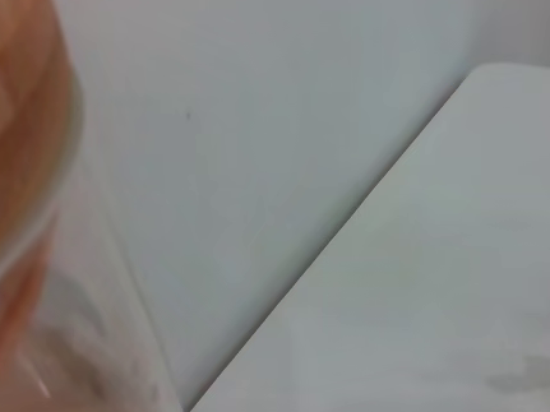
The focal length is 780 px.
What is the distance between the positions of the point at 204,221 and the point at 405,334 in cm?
14.6

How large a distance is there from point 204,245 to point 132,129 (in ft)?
0.316

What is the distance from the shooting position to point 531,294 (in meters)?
0.499

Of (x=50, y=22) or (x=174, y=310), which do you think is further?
(x=174, y=310)

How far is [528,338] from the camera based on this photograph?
0.465 meters

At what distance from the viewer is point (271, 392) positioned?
45.5 centimetres

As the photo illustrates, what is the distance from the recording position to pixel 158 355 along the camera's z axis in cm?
43.4

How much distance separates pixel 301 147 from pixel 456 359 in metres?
0.171

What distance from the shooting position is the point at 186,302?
0.446 meters

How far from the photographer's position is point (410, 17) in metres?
0.622

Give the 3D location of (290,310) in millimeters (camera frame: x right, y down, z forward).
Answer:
(10, 69, 511)

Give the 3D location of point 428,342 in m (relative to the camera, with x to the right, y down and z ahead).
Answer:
(0.094, 0.084, 0.473)

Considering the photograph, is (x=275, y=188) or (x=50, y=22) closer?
(x=50, y=22)

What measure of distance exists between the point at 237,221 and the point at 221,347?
0.082m

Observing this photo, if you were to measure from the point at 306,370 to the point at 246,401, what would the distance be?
0.041m

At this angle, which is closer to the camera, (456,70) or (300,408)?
(300,408)

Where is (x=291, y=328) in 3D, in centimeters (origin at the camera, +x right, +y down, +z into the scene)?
(1.1, 7.9, 49.7)

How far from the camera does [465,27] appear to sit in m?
0.724

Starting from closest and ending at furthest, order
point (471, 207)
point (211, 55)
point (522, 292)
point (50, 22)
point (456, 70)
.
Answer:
point (50, 22), point (211, 55), point (522, 292), point (471, 207), point (456, 70)

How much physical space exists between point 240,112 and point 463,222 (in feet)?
0.683

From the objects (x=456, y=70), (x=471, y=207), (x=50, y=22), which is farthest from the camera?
(x=456, y=70)

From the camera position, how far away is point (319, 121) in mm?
535

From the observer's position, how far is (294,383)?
0.459 m
